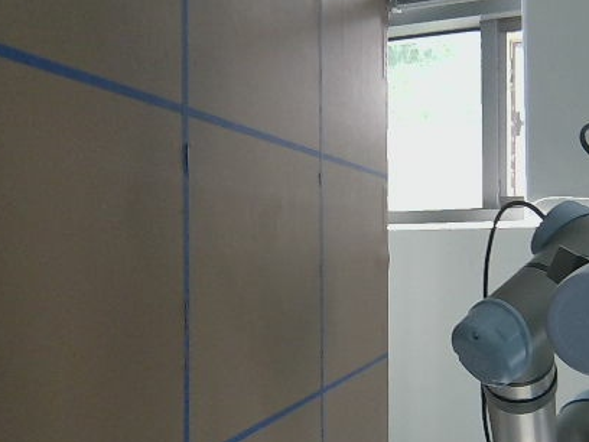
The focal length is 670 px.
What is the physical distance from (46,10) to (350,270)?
782 millimetres

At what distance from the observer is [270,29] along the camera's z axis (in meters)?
0.96

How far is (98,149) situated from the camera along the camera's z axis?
24.68 inches

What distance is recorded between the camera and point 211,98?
80.8 cm

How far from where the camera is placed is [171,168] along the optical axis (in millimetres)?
730

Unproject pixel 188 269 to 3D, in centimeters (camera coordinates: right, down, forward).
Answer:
(-11.7, 5.4, 75.2)

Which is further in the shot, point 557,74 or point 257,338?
point 557,74

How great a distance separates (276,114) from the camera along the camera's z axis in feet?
3.17

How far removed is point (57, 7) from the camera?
587mm

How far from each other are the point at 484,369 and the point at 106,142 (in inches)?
16.24

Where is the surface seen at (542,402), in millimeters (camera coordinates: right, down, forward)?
(250, 183, 651)

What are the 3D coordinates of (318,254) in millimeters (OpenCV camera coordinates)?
(39, 56, 1106)

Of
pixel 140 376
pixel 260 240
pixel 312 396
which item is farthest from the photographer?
pixel 312 396

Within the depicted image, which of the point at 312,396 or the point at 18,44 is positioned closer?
the point at 18,44

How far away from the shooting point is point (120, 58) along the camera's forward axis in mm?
659

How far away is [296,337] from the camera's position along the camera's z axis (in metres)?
1.02

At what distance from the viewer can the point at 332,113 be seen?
1173 mm

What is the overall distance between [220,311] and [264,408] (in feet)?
0.61

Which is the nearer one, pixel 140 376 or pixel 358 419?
pixel 140 376

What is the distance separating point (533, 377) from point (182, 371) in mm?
370

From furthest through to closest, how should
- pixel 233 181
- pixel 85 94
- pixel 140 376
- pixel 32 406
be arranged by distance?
1. pixel 233 181
2. pixel 140 376
3. pixel 85 94
4. pixel 32 406

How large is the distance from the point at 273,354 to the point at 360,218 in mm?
437

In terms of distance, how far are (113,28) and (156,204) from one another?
17.3 centimetres
